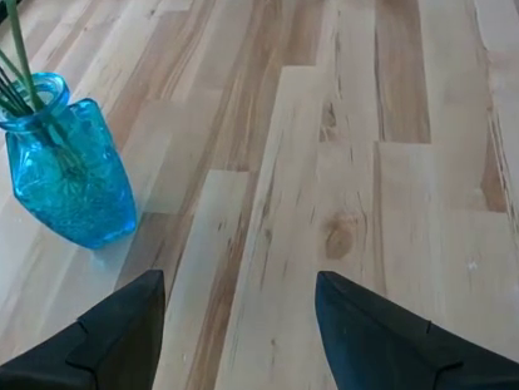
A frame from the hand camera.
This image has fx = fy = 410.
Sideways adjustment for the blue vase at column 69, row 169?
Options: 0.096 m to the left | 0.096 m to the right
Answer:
0.096 m to the left
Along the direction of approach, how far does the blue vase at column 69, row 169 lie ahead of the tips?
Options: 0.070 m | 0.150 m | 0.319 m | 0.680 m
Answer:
0.150 m
